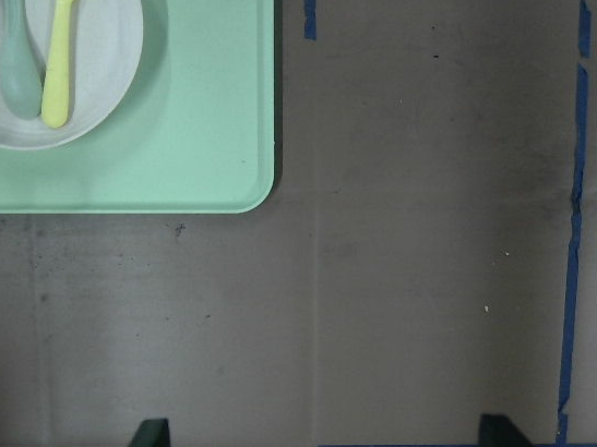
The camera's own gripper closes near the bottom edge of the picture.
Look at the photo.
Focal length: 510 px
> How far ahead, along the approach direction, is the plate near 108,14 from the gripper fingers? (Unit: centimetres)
The plate near 108,14 is 28.5 cm ahead.
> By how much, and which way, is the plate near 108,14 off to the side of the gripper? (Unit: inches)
Close to 6.3 in left.
